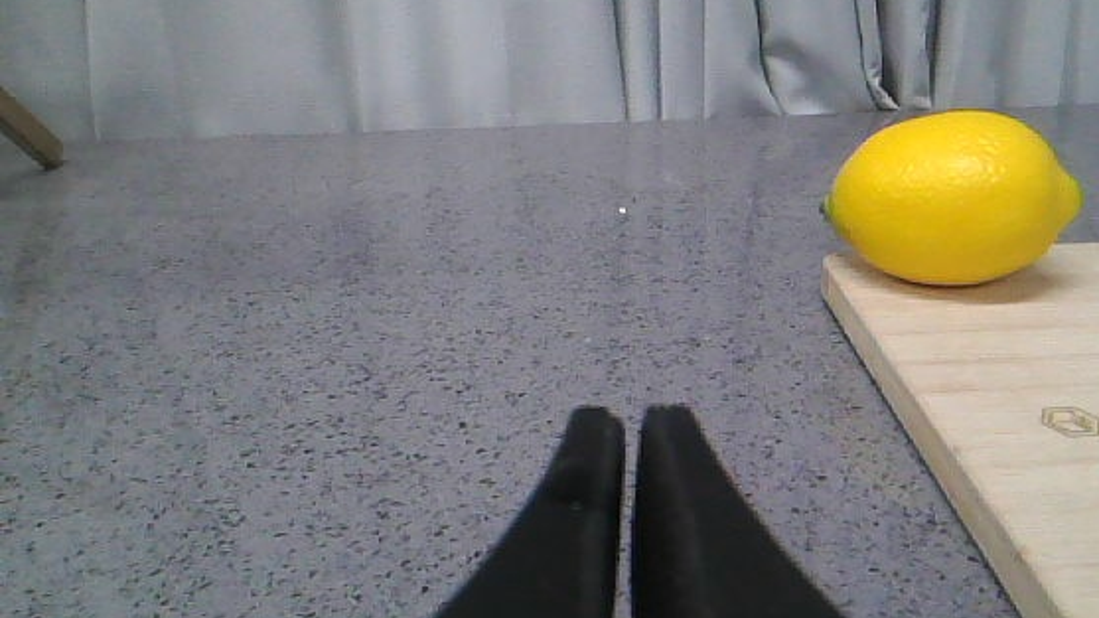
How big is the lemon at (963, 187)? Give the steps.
True size ≈ 7.4 cm
Edges: (881, 270), (1026, 124)
Size in the image = sqrt((1026 - 881)^2 + (270 - 124)^2) = 206 px
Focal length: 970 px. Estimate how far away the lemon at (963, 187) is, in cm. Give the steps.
Distance = focal length * true size / size in the image = 970 * 7.4 / 206 = 34.8 cm
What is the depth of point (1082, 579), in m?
0.22
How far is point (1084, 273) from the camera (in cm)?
38.8
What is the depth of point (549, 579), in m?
0.07
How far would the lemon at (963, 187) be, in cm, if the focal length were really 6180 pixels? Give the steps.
Distance = focal length * true size / size in the image = 6180 * 7.4 / 206 = 222.0 cm
